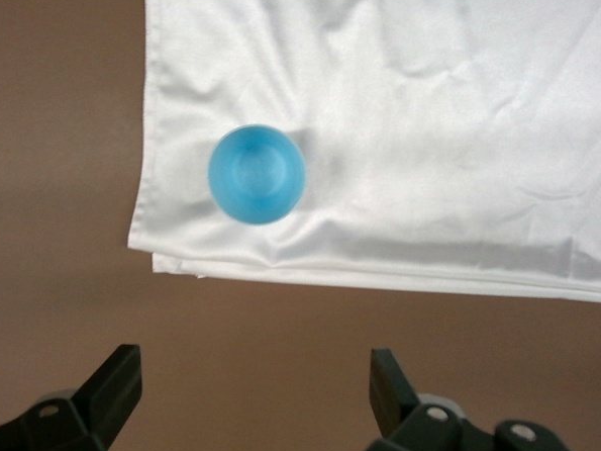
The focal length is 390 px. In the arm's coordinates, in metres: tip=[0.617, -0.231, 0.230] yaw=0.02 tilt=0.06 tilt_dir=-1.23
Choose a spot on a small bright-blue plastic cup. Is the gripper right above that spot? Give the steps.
Small bright-blue plastic cup: pixel (256, 168)
Spot straight below the gripper: (266, 249)
Offset right in the picture ≈ -0.004 m
Offset up in the picture ≈ 0.079 m
Picture right, in the arm's axes = (cos(yaw), sin(yaw)) = (cos(0.02), sin(0.02)) = (1.000, 0.020)
Picture up, in the arm's axes = (-sin(yaw), cos(yaw)) = (-0.020, 1.000)
Move = offset right × picture right + offset up × picture up = -0.004 × (1.000, 0.020) + 0.079 × (-0.020, 1.000) = (-0.006, 0.079) m
Target = tip + move = (0.617, -0.231) + (-0.006, 0.079) = (0.611, -0.152) m
Distance to move = √((-0.006)² + 0.079²) = 0.079 m
Lined up (within 0.02 m)? 0.079 ≥ 0.02, so no
